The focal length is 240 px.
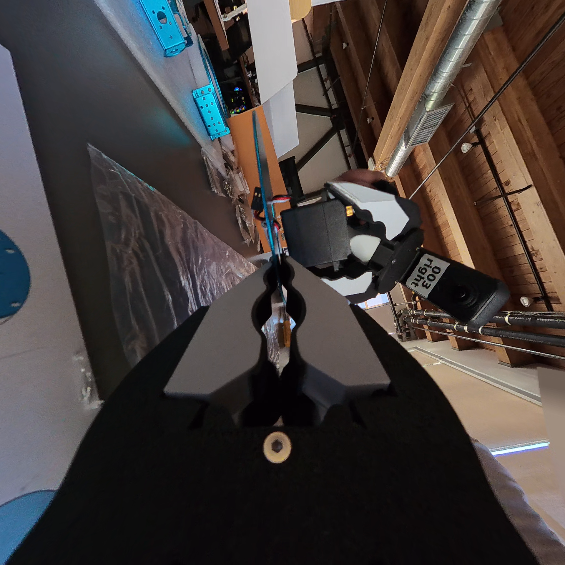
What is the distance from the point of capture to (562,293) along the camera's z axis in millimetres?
2321

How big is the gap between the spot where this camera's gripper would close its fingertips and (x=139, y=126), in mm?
140

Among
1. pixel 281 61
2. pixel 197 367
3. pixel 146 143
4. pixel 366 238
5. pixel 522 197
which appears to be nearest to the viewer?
pixel 197 367

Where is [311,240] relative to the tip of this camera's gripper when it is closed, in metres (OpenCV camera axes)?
(0.019, -0.013, 0.003)

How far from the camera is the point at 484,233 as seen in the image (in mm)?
3446

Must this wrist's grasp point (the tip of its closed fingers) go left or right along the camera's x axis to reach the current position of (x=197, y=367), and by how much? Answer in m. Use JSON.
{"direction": "left", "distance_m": 0.025}

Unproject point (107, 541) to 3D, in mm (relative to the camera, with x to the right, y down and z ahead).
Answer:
(-28, 42, 38)

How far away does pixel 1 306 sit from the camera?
0.068m

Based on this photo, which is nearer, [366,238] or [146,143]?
[146,143]

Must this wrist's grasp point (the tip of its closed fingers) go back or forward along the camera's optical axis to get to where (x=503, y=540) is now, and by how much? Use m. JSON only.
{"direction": "back", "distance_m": 0.112}

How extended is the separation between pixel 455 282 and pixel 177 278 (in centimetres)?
23.3

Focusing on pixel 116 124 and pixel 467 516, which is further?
pixel 116 124

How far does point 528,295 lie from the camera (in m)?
3.038

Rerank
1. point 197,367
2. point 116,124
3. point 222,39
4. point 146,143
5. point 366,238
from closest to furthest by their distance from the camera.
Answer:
point 197,367, point 116,124, point 146,143, point 366,238, point 222,39

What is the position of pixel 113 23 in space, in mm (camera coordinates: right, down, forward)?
(-118, -181, 166)

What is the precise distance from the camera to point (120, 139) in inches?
5.58

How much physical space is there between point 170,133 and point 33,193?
16.7 cm

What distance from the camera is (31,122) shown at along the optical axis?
9.1cm

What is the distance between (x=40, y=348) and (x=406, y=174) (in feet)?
19.124

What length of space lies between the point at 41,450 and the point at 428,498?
99 millimetres

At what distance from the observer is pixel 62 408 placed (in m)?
0.076

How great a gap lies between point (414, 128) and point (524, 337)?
291.1cm

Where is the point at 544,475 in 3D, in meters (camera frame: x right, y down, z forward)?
(1.848, 1.364, 1.671)

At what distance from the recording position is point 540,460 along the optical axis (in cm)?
179.0

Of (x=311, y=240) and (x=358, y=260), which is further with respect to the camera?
(x=358, y=260)

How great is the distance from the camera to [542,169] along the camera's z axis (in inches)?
90.46

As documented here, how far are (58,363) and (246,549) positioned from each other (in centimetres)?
8.1
